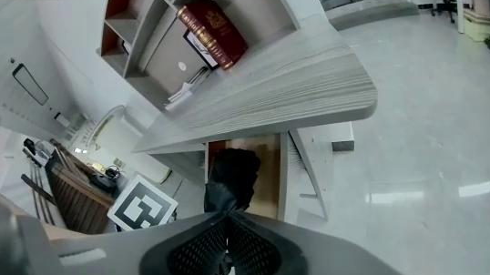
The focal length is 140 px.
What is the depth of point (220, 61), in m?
0.382
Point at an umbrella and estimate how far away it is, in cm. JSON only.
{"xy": [234, 176], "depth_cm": 22.9}
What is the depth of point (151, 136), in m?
0.543
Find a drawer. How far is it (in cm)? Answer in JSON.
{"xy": [267, 176], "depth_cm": 24.5}
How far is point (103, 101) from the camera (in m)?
1.469
